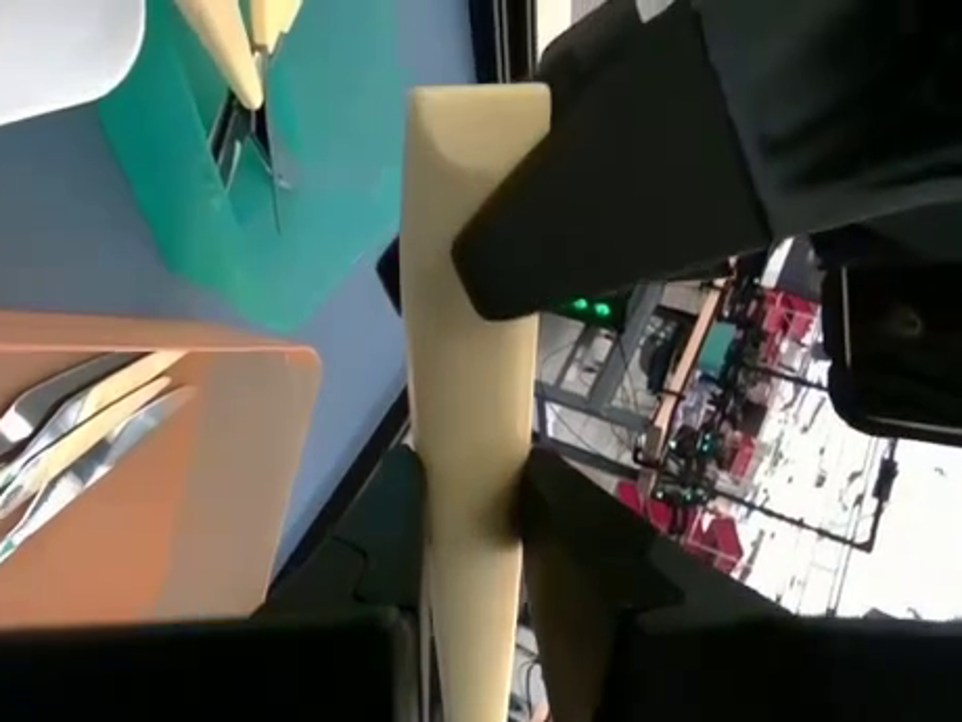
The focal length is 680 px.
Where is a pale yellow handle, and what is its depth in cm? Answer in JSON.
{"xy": [475, 124], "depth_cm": 8.1}
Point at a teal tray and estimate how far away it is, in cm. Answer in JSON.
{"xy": [270, 271], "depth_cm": 35.9}
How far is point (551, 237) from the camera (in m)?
0.09
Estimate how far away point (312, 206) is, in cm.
36.5
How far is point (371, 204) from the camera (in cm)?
38.8
